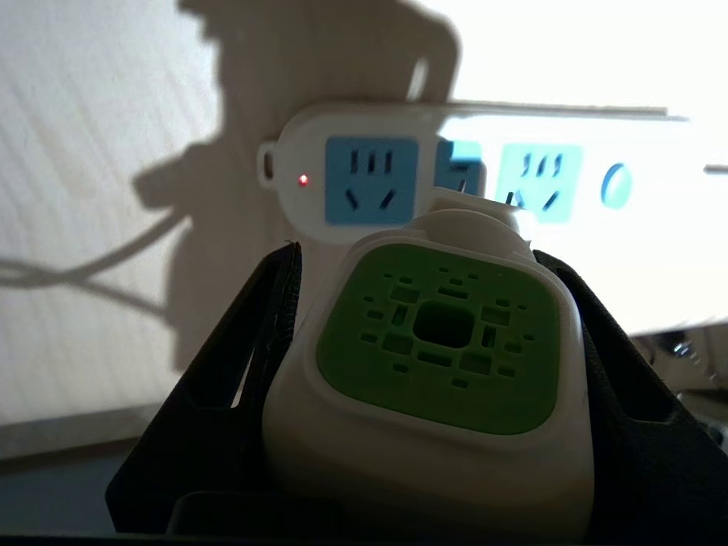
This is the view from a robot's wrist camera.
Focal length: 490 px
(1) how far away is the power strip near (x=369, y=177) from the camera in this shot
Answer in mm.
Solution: about 206 millimetres
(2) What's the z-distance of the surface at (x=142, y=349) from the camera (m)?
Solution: about 0.266 metres
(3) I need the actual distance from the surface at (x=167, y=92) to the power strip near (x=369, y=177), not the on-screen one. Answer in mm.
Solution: about 94 millimetres
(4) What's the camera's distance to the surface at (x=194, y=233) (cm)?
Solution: about 24.0 centimetres
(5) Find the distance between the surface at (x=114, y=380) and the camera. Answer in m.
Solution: about 0.272 metres
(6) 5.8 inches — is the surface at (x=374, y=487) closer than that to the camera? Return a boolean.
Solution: true
